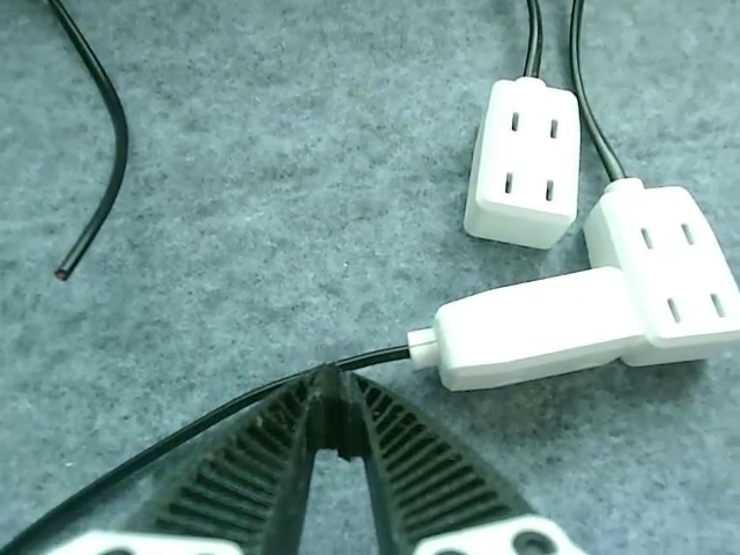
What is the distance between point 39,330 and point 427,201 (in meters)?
0.123

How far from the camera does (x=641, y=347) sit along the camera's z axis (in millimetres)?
134

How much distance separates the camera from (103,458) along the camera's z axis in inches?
5.56

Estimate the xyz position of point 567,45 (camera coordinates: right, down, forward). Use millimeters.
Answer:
(69, -87, 196)

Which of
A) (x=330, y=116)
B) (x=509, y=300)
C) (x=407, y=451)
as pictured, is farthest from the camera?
(x=330, y=116)

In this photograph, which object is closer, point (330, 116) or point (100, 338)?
point (100, 338)

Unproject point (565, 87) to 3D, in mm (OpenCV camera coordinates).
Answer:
(66, -69, 189)

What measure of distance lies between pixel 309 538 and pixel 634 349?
0.318 feet

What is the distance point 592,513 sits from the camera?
13.7 centimetres

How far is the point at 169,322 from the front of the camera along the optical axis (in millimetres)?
155

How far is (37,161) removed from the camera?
0.174 meters

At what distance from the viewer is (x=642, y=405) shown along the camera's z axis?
147mm

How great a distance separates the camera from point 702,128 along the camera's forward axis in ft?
0.599

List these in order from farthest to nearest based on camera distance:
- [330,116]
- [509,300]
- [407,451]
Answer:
1. [330,116]
2. [509,300]
3. [407,451]

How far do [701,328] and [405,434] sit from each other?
0.281ft

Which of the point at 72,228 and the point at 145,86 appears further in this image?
the point at 145,86

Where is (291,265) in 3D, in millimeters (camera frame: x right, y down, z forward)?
(-28, -4, 162)

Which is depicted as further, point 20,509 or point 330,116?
point 330,116

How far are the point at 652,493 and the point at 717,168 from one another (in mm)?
110

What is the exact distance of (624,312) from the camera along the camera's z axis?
0.424ft

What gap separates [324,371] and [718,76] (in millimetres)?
183

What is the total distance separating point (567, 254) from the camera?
0.165 metres
